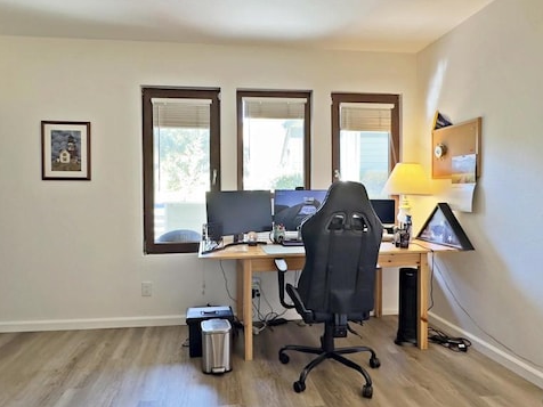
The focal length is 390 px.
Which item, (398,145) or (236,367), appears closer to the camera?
(236,367)

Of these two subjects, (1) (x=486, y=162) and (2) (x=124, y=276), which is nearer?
(1) (x=486, y=162)

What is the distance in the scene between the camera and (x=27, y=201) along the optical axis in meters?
3.23

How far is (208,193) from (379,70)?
6.82 feet

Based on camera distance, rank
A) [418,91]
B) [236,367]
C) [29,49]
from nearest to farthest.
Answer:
[236,367]
[29,49]
[418,91]

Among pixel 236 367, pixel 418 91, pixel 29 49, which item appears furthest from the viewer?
pixel 418 91

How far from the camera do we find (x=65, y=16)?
2.83 meters

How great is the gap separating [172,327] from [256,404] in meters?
1.45

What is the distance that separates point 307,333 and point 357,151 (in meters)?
1.78

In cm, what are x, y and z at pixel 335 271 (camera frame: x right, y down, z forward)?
(39, 42, 237)

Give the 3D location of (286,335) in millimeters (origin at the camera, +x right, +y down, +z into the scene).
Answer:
(125, 1114, 3255)

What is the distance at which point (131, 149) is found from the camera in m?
3.38

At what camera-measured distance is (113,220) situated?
3.36m

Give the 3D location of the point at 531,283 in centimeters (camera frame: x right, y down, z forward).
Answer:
(163, 50, 252)

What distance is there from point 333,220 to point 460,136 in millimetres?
1516

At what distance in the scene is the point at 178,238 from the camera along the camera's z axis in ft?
11.6

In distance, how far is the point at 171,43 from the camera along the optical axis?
3.40 m

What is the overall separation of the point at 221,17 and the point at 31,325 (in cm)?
302

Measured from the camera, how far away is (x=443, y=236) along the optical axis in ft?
10.4

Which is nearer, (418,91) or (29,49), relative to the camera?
(29,49)

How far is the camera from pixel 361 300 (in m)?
2.43

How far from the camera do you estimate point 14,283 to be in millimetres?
3224

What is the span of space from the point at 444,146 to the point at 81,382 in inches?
128
